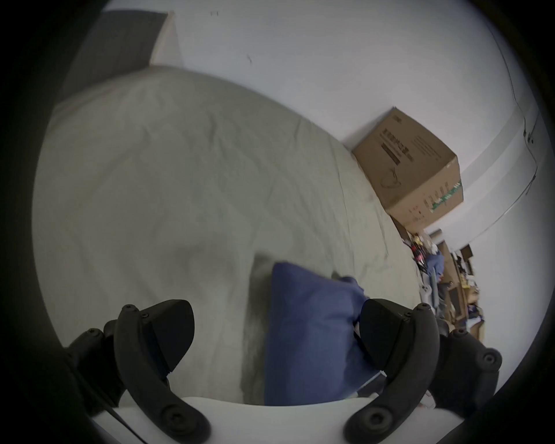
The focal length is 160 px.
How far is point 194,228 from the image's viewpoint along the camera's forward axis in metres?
0.187

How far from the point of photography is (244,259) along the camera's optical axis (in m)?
0.203

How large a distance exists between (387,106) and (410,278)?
1.076 m

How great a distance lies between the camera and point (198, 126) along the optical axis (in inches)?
11.65

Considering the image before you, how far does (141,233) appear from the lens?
144 mm

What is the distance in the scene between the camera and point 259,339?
0.155m

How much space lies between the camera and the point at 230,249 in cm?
19.9

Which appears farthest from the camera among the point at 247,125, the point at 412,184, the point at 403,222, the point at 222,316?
the point at 403,222

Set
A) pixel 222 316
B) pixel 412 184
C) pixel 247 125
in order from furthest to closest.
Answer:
pixel 412 184, pixel 247 125, pixel 222 316

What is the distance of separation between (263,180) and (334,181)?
0.294 meters

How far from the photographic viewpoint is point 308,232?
297 millimetres

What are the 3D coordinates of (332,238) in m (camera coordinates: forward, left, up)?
(0.330, -0.115, -0.034)

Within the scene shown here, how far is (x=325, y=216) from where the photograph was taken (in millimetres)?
356

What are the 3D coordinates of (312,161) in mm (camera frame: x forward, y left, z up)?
(490, -109, 193)

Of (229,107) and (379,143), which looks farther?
(379,143)

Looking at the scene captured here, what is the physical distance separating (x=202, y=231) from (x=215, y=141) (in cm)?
21.0

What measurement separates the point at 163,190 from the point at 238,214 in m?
0.114

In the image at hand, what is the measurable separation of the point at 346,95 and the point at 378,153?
1.376ft

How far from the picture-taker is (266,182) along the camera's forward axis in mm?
309

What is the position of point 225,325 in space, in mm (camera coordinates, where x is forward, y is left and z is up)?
(146, 56, -109)

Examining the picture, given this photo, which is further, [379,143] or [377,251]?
[379,143]

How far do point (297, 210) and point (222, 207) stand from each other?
14.6 centimetres

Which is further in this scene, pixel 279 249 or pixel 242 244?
pixel 279 249
